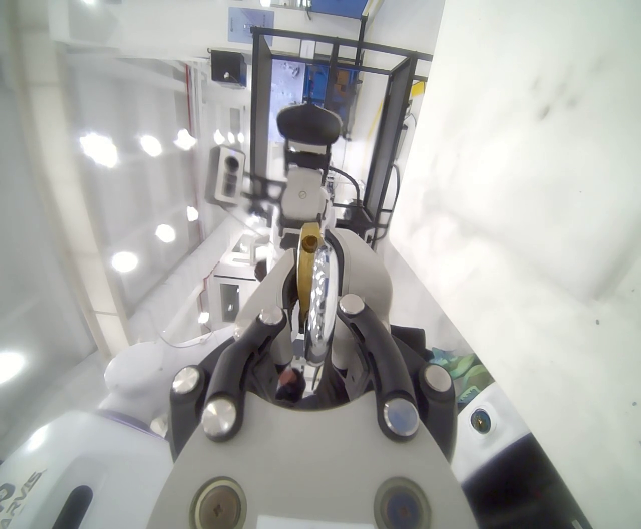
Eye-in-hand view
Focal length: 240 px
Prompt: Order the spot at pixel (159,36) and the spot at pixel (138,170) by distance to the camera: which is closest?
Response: The spot at pixel (159,36).

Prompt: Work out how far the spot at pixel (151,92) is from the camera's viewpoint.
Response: 3.63 meters.

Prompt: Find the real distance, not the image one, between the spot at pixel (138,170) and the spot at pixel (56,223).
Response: 1.33 meters.

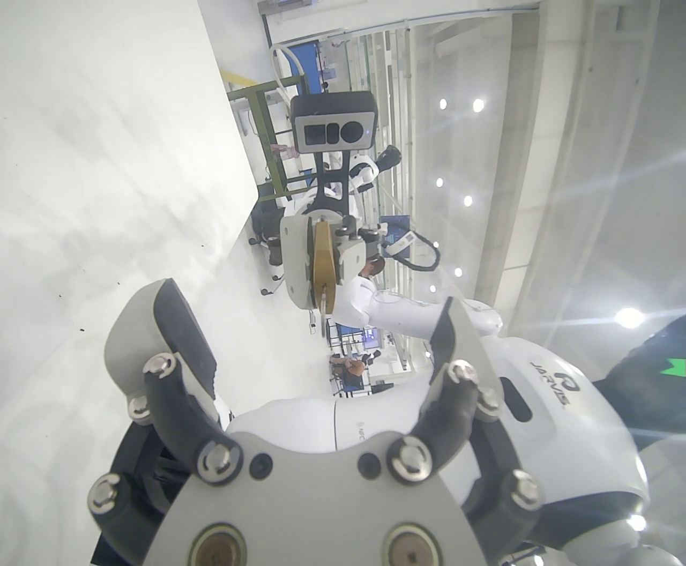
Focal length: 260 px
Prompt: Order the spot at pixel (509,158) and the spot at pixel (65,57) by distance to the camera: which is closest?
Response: The spot at pixel (65,57).

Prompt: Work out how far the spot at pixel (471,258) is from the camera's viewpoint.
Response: 4.78 meters.

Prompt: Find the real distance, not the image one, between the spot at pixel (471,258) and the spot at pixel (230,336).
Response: 4.69 meters.

